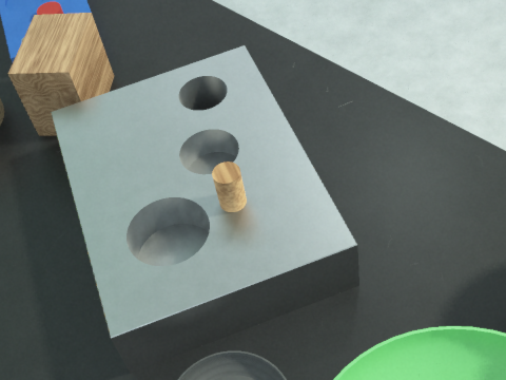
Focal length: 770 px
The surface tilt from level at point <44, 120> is 90 deg.
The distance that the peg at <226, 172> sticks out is 2.8 centimeters.
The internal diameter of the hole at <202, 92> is 3.5 centimeters.
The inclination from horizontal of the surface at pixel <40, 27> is 0 deg.
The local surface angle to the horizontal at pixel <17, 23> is 0 deg.
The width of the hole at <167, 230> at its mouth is 5.3 centimeters.
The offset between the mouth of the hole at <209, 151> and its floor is 2.3 centimeters.
